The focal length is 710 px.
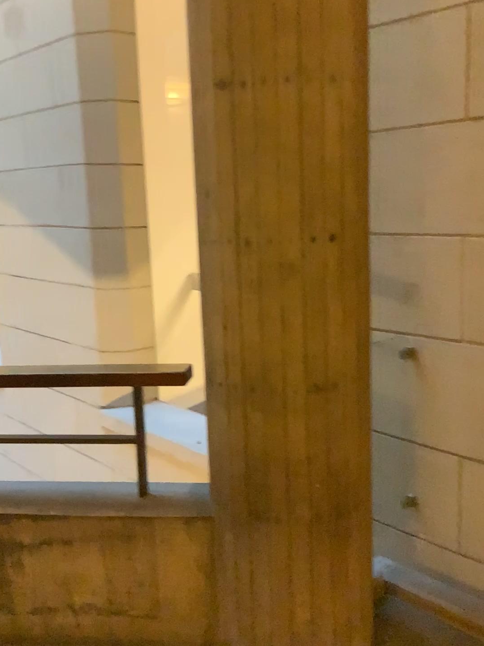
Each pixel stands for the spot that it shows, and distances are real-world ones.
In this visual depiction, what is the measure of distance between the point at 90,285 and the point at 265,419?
9.18ft

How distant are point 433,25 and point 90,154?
8.33 ft

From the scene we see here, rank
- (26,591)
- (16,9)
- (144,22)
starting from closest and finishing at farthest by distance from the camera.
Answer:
(26,591)
(144,22)
(16,9)

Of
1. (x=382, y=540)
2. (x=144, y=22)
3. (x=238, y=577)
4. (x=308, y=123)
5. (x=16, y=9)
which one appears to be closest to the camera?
(x=308, y=123)

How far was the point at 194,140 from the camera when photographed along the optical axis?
6.82 ft

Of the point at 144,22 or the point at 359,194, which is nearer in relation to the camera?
the point at 359,194

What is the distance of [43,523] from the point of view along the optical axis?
7.85 feet

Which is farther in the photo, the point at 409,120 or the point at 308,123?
the point at 409,120

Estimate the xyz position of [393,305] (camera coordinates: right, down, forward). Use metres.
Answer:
(0.60, -0.07, 2.80)

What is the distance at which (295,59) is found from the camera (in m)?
1.87

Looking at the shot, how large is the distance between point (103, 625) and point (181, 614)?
0.88ft

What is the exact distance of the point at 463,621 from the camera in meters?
2.41

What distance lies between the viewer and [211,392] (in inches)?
84.5

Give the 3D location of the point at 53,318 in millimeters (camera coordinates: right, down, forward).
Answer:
(-1309, -31, 4977)

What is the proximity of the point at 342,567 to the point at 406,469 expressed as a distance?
2.57ft

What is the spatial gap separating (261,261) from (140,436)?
1.08 metres

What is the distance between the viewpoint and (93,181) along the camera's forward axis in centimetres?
446

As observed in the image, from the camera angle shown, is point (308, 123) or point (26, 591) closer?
point (308, 123)

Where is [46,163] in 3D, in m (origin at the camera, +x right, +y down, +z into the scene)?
(-1.33, -1.08, 4.84)

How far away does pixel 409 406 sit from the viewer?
2.81 meters

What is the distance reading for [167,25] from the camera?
177 inches

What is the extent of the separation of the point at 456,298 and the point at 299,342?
0.85 m

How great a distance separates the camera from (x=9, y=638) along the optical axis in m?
2.49
